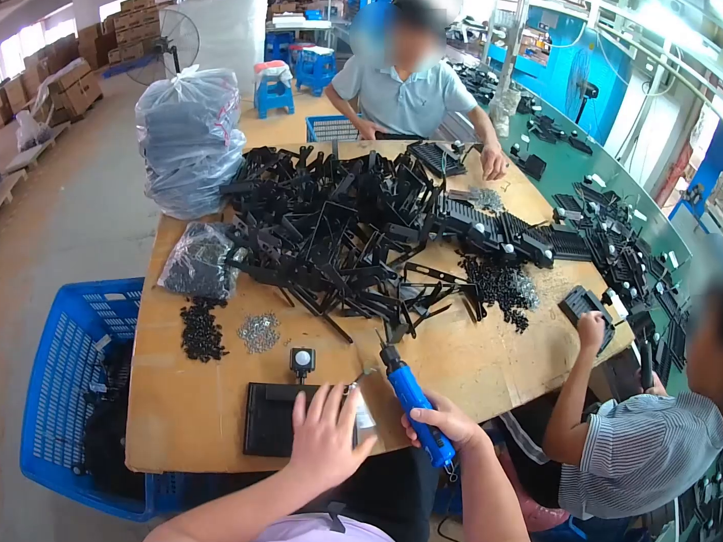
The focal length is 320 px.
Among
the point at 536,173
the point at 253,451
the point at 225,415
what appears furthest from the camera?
the point at 536,173

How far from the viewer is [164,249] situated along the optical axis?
0.630 meters

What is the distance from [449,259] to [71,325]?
1.109 meters

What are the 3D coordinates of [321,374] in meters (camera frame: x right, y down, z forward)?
(-0.068, 0.181, 0.528)

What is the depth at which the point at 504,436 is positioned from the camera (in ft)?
2.410

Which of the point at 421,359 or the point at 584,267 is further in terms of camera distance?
the point at 584,267

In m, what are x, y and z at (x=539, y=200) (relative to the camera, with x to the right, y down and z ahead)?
(0.634, -0.242, 0.968)

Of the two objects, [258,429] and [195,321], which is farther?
[195,321]

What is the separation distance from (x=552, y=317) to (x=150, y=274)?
3.130ft

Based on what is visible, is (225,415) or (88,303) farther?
(88,303)

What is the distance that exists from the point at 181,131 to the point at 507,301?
82.0cm

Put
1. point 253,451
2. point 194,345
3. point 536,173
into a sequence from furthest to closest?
point 536,173 → point 194,345 → point 253,451

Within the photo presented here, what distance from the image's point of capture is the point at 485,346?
606 millimetres

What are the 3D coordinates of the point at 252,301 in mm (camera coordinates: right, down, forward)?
(-218, 61, 606)

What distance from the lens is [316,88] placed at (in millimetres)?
3163

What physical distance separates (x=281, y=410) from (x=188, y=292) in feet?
1.040

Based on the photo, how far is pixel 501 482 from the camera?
0.368 m

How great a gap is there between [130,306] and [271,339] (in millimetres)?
547

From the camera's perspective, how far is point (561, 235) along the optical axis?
0.840m

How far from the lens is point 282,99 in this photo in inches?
107.89

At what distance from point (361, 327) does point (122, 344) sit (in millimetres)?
850

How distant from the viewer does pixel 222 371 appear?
1.652ft

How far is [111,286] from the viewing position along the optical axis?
0.667 m
